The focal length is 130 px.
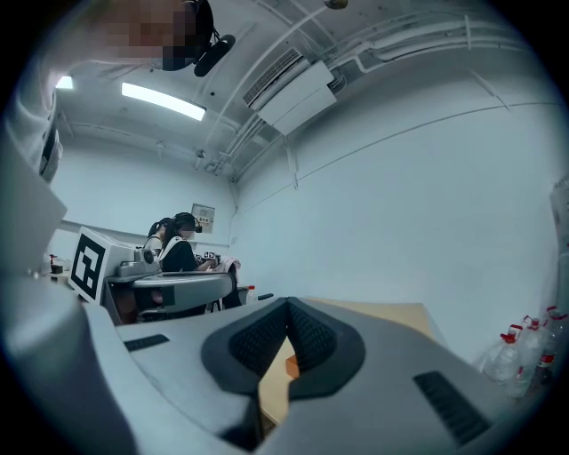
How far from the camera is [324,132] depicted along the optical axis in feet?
5.050

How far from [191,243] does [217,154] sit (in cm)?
191.5

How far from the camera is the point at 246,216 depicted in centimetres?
255.0

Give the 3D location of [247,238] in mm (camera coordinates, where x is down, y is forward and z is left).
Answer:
(172, 2388, 700)

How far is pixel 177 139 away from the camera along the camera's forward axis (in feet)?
6.156

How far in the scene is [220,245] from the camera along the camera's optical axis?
2.678m

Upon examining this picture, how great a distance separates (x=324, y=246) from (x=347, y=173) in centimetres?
78.9

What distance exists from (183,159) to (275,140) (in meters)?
2.008

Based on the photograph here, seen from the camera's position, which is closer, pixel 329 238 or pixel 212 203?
pixel 329 238

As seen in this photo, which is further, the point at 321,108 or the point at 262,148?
the point at 262,148

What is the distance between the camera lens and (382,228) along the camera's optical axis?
0.962 metres

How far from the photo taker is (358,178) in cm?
116.3

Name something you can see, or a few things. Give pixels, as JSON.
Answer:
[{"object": "orange box", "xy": [292, 366]}]

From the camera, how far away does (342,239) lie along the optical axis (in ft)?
3.944

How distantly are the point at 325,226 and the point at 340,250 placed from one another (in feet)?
0.943

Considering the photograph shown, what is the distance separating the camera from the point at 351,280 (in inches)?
42.17

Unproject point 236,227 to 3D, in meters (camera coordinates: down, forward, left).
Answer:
(-0.046, 2.772, 1.049)

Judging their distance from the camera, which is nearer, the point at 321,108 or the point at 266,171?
the point at 321,108
